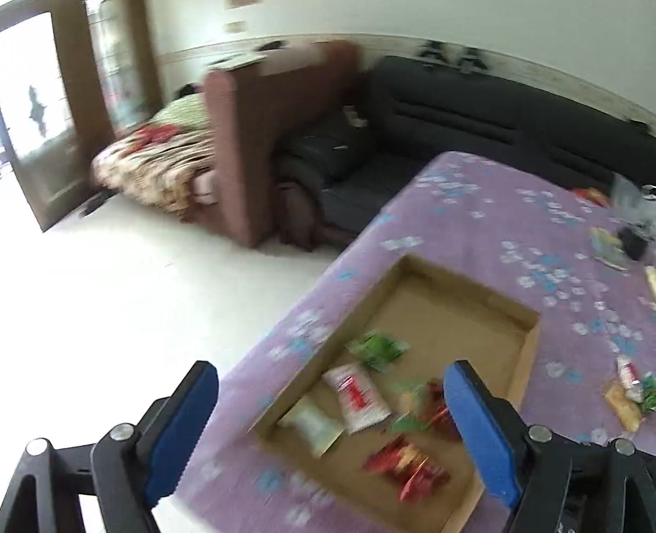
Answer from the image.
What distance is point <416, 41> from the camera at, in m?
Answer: Looking through the camera, point <416, 41> is about 1.43 metres away.
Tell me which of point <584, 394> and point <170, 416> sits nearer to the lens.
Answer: In the comparison between point <584, 394> and point <170, 416>, the closer to the camera is point <170, 416>.
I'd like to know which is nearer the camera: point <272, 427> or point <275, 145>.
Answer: The nearer to the camera, of point <272, 427> and point <275, 145>, is point <272, 427>.
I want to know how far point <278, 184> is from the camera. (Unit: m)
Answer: Seen from the camera, point <278, 184> lies at a depth of 1.48 metres.
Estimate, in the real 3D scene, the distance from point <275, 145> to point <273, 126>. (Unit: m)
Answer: The 3D distance between point <275, 145> and point <273, 126> comes to 0.10 metres.
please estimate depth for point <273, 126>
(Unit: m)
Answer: The z-distance from the camera to point <273, 126> is 1.32 metres.
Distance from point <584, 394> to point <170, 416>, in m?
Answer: The straight-line distance between point <170, 416> and point <584, 394> is 0.43 metres.
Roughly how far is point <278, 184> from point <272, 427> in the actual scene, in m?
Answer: Between point <278, 184> and point <272, 427>, the distance is 1.32 metres.
